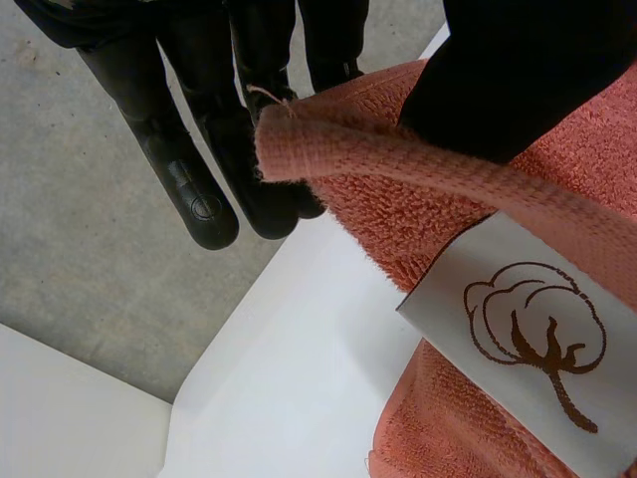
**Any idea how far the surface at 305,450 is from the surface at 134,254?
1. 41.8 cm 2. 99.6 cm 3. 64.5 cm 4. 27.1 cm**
1

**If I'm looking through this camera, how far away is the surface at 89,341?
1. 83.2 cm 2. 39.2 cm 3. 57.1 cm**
3

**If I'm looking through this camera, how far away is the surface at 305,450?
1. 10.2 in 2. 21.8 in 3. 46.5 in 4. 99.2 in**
1

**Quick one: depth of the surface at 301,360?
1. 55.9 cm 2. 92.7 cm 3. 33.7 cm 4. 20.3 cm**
3

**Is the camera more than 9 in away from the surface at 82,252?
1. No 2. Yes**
2

